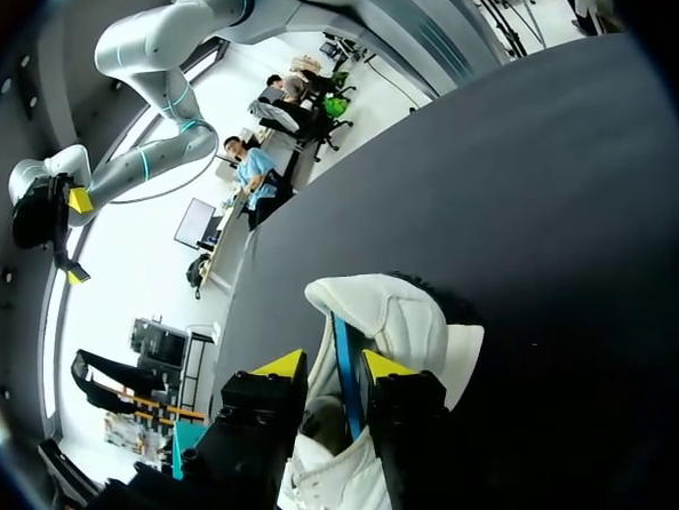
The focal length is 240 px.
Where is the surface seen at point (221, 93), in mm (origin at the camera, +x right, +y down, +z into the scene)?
(-1994, -2782, 3076)

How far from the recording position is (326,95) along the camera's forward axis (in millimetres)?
3025

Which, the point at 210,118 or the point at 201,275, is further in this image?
the point at 210,118

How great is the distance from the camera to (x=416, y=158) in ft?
0.95

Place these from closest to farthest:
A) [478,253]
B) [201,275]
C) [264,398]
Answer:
[264,398]
[478,253]
[201,275]

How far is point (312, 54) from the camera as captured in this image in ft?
13.99

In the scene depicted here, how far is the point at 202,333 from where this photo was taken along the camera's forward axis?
97.89 inches

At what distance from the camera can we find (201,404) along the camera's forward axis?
2.23 meters

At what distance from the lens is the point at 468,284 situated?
17.8 cm

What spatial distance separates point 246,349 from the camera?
1.674ft

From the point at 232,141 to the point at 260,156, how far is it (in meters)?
0.35

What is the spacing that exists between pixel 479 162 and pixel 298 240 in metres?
0.37

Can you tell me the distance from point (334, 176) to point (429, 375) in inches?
17.55

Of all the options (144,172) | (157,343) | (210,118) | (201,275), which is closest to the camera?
(144,172)

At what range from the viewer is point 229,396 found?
7.0 cm

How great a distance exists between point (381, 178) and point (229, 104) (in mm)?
4154

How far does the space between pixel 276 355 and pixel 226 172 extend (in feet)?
10.78

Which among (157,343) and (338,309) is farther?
(157,343)

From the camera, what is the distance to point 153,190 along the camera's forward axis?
2.36 m

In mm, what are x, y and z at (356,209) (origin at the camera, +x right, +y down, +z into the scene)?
(25, -68, 360)

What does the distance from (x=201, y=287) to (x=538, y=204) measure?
9.105ft

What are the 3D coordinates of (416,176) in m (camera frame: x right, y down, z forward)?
(0.096, -0.097, 0.278)

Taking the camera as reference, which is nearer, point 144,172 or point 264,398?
point 264,398
